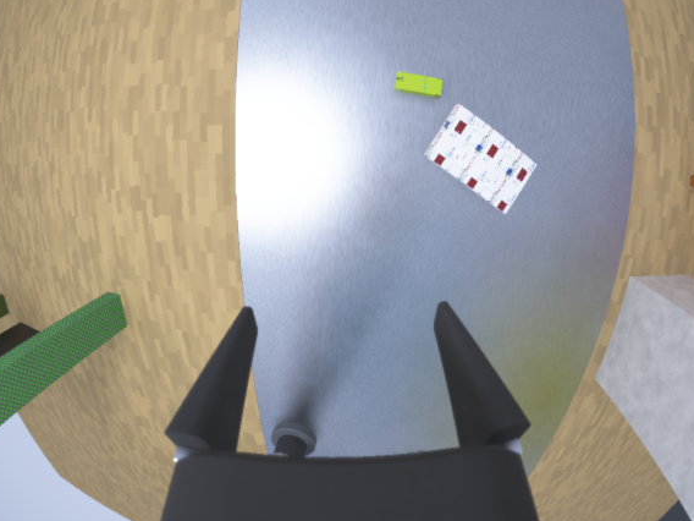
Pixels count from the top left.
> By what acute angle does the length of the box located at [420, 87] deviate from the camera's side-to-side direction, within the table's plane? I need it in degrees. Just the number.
8
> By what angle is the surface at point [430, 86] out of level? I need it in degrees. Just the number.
1
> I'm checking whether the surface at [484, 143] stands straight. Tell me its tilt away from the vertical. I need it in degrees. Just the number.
90
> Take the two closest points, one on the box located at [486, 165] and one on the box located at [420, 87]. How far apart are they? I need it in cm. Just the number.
2.3
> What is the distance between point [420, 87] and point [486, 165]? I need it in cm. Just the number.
12.9
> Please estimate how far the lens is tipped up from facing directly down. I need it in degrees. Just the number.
20
